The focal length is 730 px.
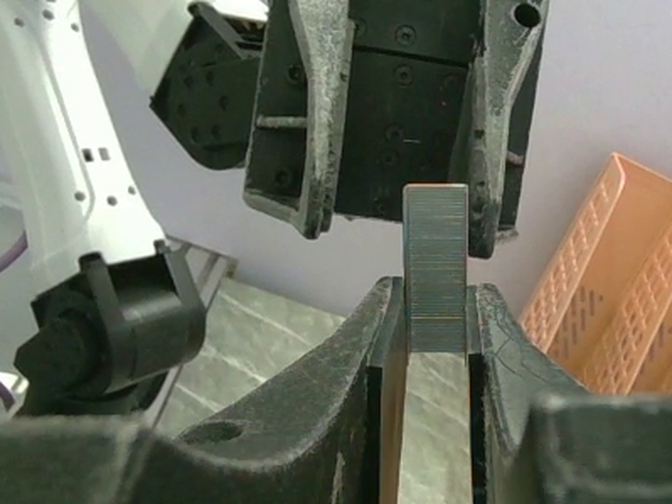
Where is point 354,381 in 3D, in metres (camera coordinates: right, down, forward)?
(0.003, 0.016, 0.095)

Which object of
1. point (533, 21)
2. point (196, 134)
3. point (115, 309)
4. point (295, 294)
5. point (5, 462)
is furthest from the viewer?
point (295, 294)

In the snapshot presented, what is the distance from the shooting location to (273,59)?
8.32 inches

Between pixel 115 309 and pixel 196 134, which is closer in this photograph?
pixel 196 134

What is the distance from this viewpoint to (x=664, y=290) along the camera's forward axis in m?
0.607

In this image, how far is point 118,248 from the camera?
0.445 m

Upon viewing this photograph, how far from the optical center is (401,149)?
0.715 ft

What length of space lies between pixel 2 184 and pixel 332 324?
33.8 centimetres

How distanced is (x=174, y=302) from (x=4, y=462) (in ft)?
1.399

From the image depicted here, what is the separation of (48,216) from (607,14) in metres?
0.492

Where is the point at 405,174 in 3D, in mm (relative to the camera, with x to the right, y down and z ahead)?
(21, -23, 219)

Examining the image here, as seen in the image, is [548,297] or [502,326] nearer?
[502,326]

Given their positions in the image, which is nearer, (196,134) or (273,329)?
(196,134)

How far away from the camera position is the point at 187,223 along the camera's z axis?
2.552 feet

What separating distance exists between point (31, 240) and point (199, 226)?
1.077 ft

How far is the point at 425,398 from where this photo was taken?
2.298 ft

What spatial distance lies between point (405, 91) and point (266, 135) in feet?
0.138

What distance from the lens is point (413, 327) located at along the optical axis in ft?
0.459

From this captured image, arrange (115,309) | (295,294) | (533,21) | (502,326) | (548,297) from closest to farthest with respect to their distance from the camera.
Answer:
(502,326)
(533,21)
(115,309)
(548,297)
(295,294)

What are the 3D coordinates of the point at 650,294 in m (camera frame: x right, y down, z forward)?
(0.287, 0.040, 0.634)

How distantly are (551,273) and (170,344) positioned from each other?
1.260 feet

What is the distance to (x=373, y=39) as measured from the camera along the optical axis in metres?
0.213

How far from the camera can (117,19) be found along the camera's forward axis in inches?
14.91
